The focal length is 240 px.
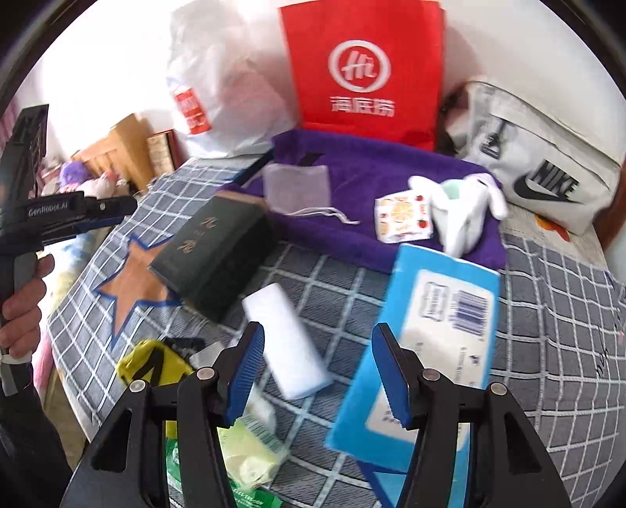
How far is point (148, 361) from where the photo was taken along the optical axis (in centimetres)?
18.2

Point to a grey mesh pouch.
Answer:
(295, 188)

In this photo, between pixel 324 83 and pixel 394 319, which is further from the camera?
pixel 324 83

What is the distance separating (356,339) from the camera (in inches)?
7.83

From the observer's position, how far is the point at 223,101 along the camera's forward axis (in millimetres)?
286

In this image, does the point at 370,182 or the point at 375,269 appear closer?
the point at 375,269

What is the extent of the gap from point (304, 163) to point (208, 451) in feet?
1.250

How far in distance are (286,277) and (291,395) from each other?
5.12 inches

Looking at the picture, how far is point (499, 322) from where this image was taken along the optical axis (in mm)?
184

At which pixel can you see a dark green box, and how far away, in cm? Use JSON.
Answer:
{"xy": [213, 250], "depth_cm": 19.5}

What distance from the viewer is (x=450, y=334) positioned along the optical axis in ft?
0.439

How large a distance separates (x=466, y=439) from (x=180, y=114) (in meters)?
0.586

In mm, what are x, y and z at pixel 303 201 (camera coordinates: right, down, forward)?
(-18, -81, 294)

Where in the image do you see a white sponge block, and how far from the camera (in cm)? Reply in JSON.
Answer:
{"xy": [286, 340], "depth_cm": 15.2}

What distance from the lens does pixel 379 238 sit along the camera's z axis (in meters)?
0.255

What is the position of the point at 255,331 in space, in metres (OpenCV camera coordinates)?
(-0.028, 0.029, 0.103)

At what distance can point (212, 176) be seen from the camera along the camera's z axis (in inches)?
15.08

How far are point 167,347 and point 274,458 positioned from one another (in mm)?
145

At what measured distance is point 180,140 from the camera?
2.122 feet

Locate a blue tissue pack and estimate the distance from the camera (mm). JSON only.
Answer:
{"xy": [423, 344], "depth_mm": 134}

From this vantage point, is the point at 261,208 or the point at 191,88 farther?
the point at 191,88

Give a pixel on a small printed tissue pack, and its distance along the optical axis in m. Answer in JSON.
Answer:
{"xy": [403, 219], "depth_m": 0.248}

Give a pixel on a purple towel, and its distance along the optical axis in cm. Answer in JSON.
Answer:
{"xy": [391, 184], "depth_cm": 30.9}
